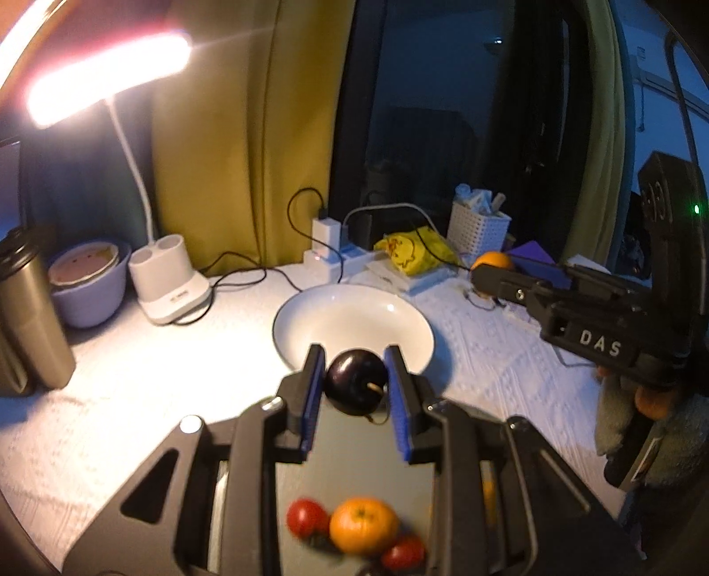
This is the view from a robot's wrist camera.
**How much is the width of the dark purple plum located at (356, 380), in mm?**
I'd put it at 25 millimetres.

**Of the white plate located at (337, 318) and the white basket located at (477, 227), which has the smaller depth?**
Closer: the white plate

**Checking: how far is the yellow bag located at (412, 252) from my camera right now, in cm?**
Depth: 41.5 centimetres.

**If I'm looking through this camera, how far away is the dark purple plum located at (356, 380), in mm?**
Estimated at 102 millimetres.

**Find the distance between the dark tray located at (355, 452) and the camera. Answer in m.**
About 0.194 metres.

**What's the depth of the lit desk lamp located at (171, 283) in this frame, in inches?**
About 12.3 inches.

